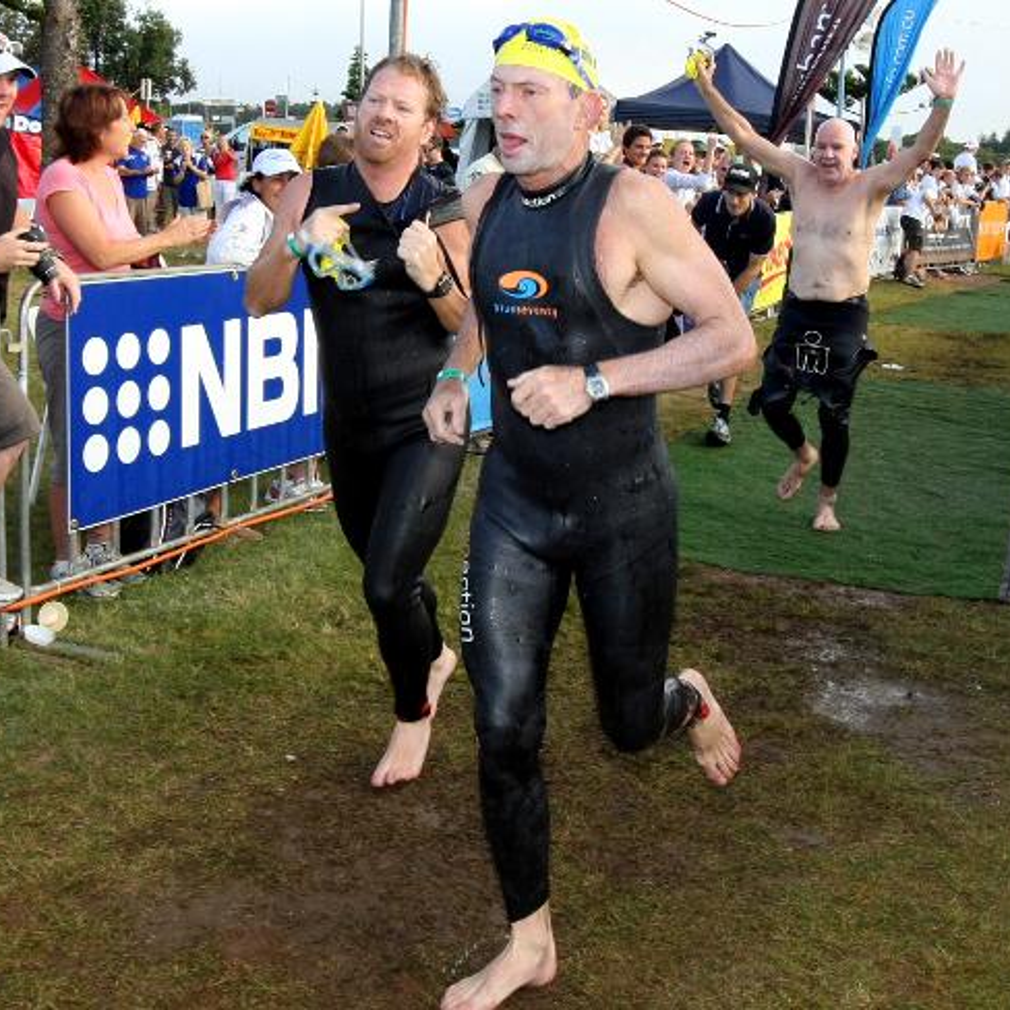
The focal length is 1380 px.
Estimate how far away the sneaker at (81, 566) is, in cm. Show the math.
Opposite edges: (51, 580), (116, 580)
Real size parallel to the image plane ≈ 29.0 cm
Size in the image = 116 - 51 = 65 px
Distance from the camera = focal length * real size / size in the image = 1380 * 29.0 / 65 = 615.7 cm
